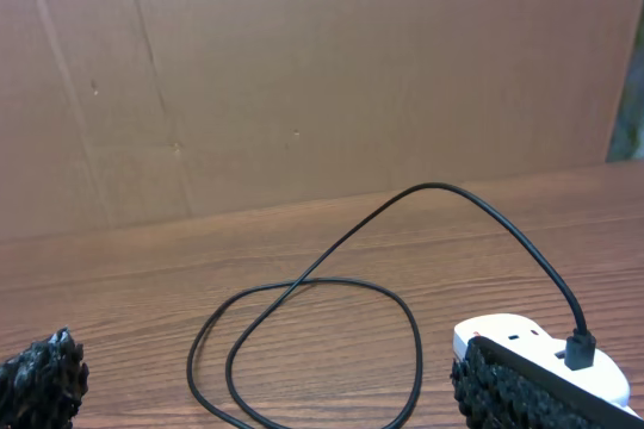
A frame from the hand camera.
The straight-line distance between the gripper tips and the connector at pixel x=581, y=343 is 21 centimetres.
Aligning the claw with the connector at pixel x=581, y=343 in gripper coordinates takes 17 centimetres to the right and 9 centimetres down.
